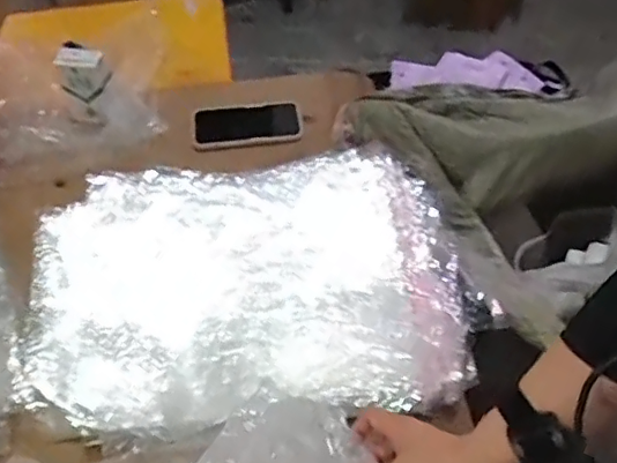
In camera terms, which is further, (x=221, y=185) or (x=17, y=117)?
(x=17, y=117)

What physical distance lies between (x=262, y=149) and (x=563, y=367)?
0.586 meters

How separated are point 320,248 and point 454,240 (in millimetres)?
167

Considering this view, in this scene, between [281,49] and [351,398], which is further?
[281,49]

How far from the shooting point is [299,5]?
201.1 centimetres

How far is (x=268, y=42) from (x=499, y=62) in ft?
3.535

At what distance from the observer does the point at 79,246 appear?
759mm

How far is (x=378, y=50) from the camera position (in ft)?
6.052

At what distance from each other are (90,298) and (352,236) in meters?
0.310

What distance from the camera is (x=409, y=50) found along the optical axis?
1832 mm

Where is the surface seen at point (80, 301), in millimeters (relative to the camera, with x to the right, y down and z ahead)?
(-255, 79, 717)

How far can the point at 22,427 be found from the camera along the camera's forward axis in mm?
662

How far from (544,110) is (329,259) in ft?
1.190

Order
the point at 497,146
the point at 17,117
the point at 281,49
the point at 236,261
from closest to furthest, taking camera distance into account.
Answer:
1. the point at 236,261
2. the point at 497,146
3. the point at 17,117
4. the point at 281,49

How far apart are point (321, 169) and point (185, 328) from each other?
0.871 ft

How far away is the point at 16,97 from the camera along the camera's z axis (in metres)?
0.944

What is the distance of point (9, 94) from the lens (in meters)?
0.946

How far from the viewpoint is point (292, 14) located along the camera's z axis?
2.012 meters

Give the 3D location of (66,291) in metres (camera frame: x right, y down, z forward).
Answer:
(-0.275, 0.068, 0.728)

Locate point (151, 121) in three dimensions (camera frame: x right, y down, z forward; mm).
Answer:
(-225, -158, 933)

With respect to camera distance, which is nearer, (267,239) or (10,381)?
(10,381)

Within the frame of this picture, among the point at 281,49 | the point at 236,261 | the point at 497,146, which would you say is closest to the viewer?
the point at 236,261

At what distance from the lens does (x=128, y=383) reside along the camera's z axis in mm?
647
